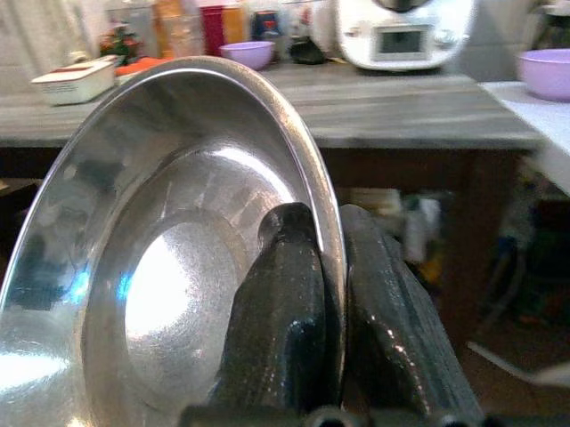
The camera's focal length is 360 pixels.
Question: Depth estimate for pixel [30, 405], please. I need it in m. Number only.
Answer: 0.147

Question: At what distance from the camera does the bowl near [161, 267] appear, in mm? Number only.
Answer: 158

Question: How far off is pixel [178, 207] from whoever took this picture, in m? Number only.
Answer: 0.161

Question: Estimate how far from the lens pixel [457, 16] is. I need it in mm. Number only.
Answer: 769

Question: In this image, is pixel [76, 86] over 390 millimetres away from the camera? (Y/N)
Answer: Y.

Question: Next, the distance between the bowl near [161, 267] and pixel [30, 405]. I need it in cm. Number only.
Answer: 7.4

